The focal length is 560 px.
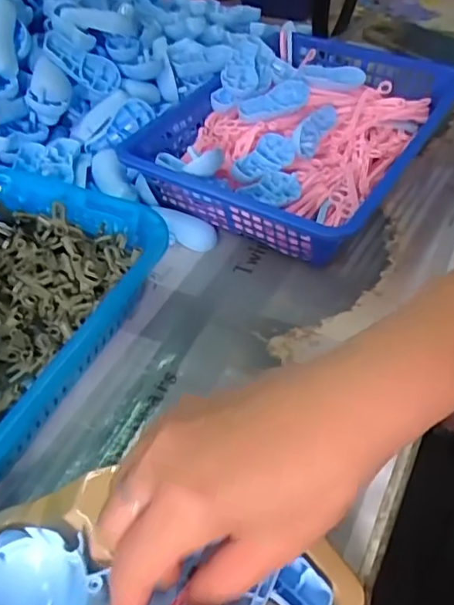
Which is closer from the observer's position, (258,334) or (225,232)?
(258,334)

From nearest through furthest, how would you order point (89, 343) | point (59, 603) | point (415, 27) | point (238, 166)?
point (59, 603) < point (89, 343) < point (238, 166) < point (415, 27)

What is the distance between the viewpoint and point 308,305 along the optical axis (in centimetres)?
41.7

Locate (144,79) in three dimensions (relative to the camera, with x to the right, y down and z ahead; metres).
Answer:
(-0.076, -0.207, 0.524)

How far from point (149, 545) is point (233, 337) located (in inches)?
8.21

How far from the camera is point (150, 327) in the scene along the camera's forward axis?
1.346ft

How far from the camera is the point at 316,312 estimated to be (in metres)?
0.412

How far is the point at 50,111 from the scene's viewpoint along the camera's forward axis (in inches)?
19.19

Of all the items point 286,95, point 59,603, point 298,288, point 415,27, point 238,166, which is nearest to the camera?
point 59,603

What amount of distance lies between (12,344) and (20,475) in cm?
8.7

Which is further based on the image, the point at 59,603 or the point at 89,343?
the point at 89,343

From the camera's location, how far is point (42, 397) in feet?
1.119

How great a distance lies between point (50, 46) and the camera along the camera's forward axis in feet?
1.629

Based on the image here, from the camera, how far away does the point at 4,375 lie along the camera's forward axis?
0.374 metres

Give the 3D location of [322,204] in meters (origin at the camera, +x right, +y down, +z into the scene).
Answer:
(0.081, -0.083, 0.477)

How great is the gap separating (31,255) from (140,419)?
0.146 meters

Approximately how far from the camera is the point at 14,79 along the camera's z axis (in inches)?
18.92

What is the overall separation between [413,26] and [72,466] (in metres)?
0.726

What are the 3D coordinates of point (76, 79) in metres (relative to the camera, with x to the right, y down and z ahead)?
(-0.133, -0.198, 0.499)

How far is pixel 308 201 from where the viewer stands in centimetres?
48.1

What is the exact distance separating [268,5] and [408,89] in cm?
35.1

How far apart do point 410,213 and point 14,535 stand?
0.396 m

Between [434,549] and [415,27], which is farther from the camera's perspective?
[415,27]
